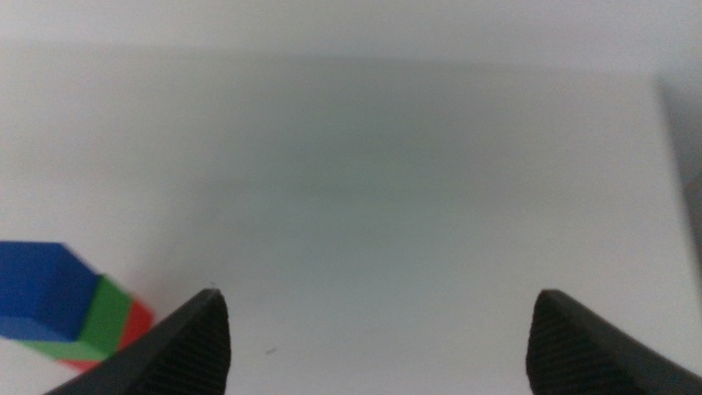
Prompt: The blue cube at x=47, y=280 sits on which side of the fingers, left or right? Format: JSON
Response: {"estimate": "left"}

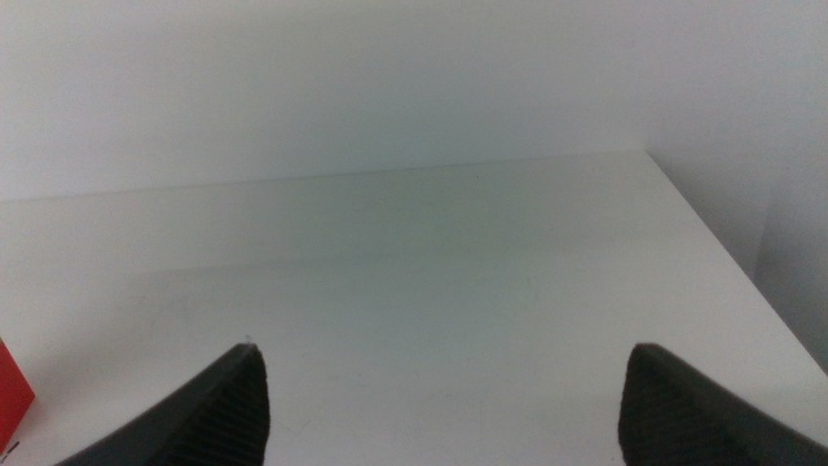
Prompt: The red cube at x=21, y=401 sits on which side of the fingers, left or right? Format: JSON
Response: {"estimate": "left"}

